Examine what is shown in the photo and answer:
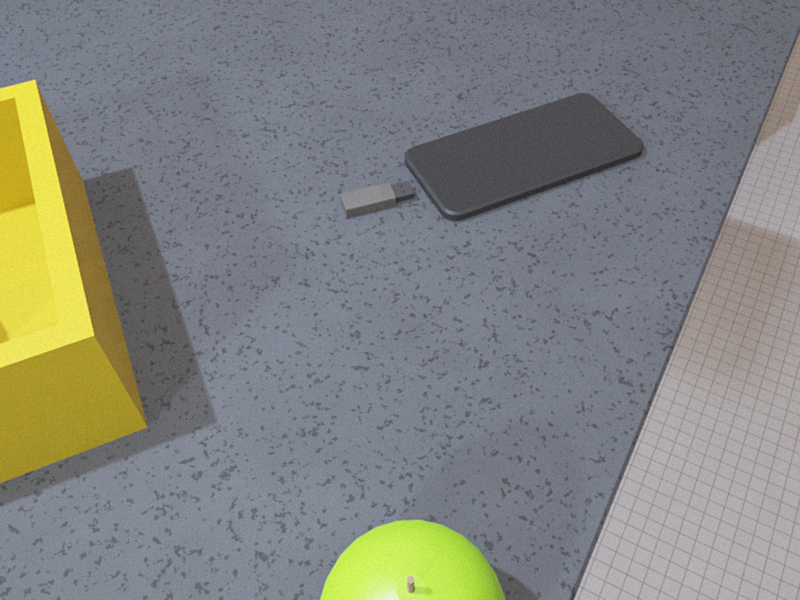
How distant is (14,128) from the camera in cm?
42.1

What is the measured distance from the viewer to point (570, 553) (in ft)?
1.030

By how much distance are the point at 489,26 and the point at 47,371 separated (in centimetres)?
42.7

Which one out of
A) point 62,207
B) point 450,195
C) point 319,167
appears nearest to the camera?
point 62,207

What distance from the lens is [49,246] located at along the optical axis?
334 millimetres

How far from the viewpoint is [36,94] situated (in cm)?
40.9

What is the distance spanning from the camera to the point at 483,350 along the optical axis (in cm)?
38.2

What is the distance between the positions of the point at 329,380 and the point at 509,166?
184 millimetres

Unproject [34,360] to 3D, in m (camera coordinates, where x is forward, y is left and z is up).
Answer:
(0.297, 0.147, -0.024)

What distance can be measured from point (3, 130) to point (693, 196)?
0.408 m

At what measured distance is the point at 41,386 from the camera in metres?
0.309

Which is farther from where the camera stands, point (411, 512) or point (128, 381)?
point (128, 381)

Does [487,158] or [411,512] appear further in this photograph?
[487,158]

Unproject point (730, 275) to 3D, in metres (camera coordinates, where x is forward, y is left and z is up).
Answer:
(1.561, -0.700, 0.052)

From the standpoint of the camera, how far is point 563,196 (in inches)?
17.87

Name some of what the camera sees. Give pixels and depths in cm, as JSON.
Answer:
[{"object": "phone", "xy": [520, 155], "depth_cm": 46.7}]

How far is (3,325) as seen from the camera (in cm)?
39.8

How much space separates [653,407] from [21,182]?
3.885ft
